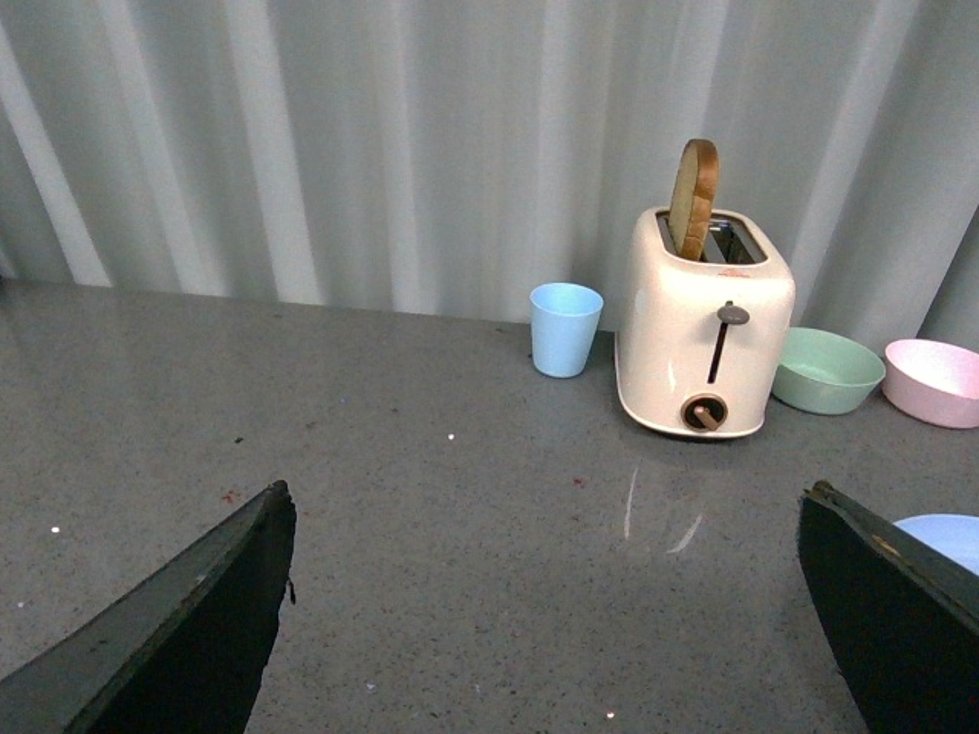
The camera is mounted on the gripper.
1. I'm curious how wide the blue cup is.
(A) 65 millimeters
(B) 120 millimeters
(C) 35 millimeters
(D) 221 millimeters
(A) 65 millimeters
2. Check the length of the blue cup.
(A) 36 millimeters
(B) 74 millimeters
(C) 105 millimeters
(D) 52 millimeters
(C) 105 millimeters
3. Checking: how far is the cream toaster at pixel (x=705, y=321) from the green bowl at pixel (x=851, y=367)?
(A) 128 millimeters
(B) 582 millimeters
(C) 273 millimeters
(C) 273 millimeters
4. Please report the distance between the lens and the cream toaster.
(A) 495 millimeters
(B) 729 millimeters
(A) 495 millimeters
